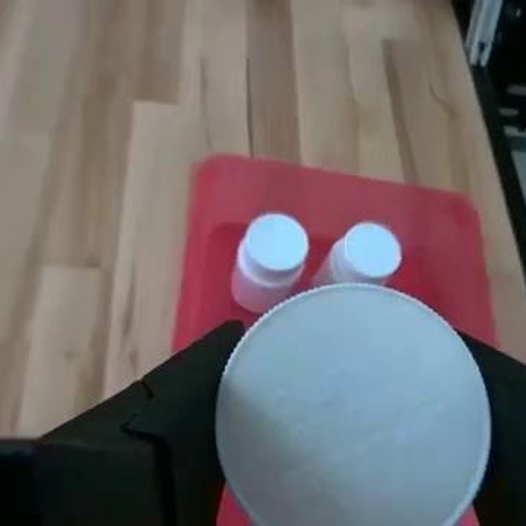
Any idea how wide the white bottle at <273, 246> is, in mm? 38 millimetres.
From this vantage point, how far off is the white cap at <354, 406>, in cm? 7.9 centimetres.
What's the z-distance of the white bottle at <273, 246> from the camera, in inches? 10.6 inches.
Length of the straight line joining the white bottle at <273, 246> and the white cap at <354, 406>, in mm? 195 millimetres.
